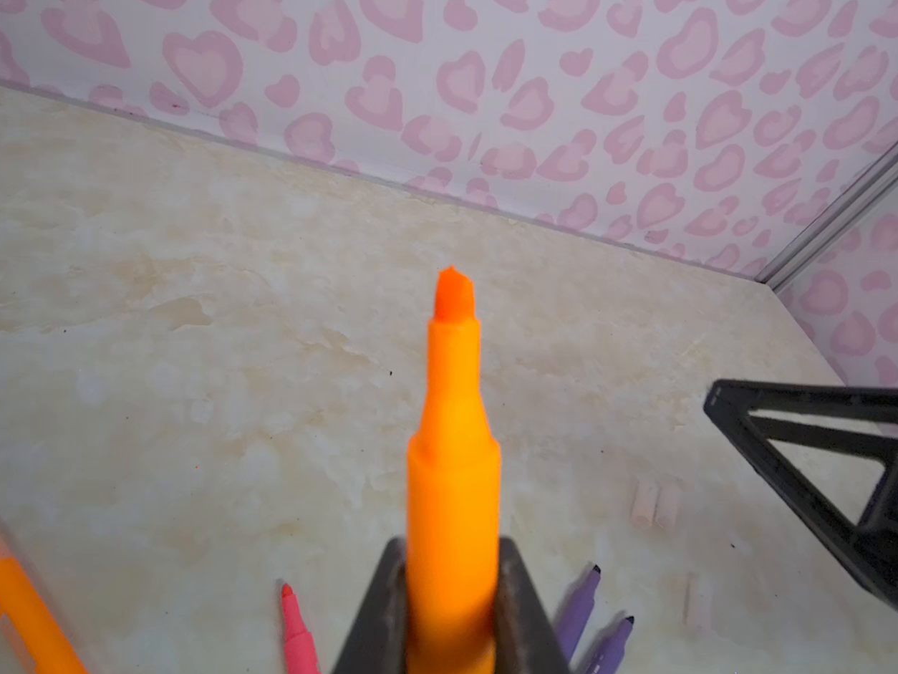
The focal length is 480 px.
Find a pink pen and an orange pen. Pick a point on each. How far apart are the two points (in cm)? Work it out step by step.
Pink pen: at (301, 654), depth ~ 24.5 cm
Orange pen: at (453, 450), depth ~ 6.9 cm
Difference across the image ~ 16.9 cm
Depth difference = 24.5 - 6.9 = 17.6 cm
Total distance = sqrt(difference across the image**2 + depth difference**2) = sqrt(16.9**2 + 17.6**2) = 24.4 cm
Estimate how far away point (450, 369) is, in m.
0.07
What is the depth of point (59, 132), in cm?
43.1
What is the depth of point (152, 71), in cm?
48.7
